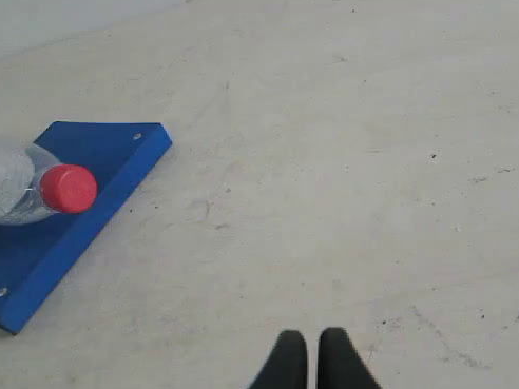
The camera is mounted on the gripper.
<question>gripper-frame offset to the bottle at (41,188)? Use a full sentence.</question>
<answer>Move 17.4 centimeters to the left, 2.3 centimeters down and 23.0 centimeters forward.</answer>
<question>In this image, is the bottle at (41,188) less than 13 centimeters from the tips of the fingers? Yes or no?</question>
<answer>No.</answer>
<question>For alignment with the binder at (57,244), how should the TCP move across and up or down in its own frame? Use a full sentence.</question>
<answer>The gripper should go 17.7 centimeters to the left and 6.7 centimeters down.</answer>
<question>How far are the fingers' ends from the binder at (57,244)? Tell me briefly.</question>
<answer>I'd put it at 30.6 centimeters.</answer>
